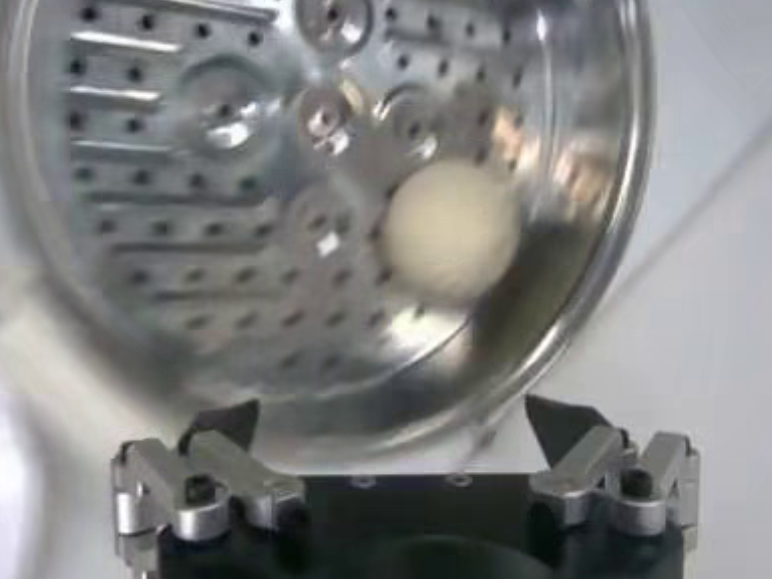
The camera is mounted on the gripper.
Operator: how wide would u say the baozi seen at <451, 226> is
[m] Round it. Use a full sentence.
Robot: The baozi seen at <451, 226> has a width of 0.07 m.
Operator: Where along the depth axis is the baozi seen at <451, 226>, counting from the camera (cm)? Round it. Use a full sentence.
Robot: The depth of the baozi seen at <451, 226> is 33 cm.
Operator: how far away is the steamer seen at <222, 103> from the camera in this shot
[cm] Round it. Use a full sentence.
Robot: Along the camera's viewing axis, the steamer seen at <222, 103> is 31 cm out.
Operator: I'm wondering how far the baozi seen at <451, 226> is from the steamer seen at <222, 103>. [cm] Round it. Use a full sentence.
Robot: The segment joining the steamer seen at <222, 103> and the baozi seen at <451, 226> has a length of 13 cm.
